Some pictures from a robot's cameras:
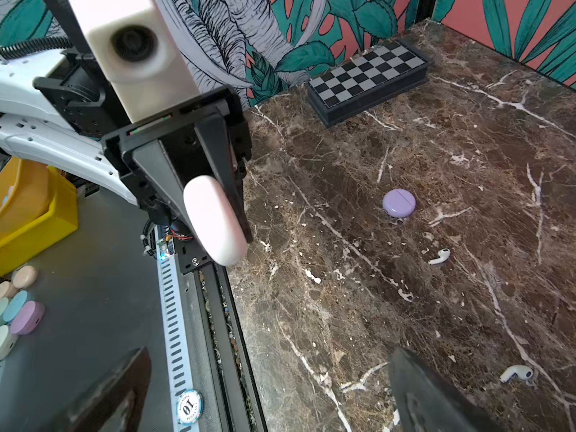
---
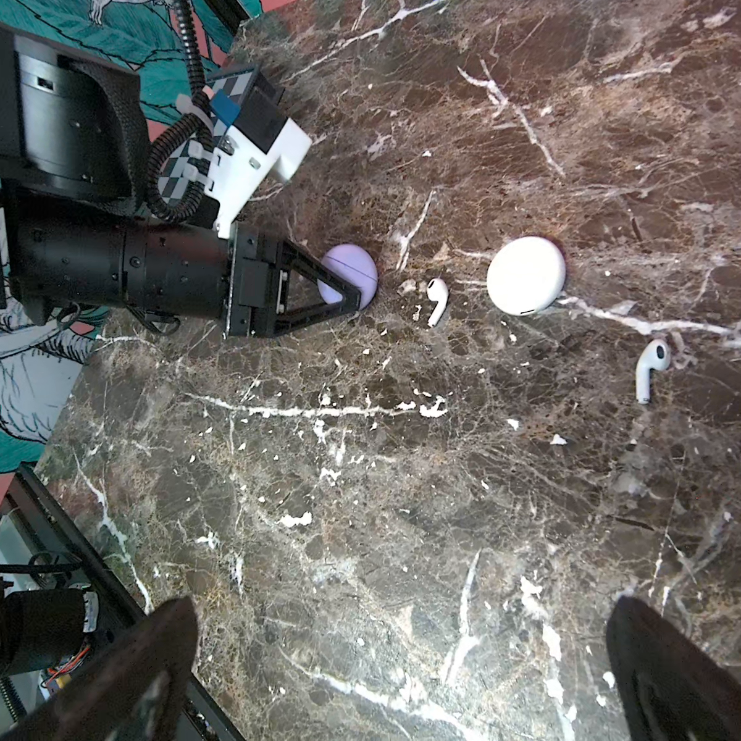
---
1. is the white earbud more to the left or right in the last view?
Right
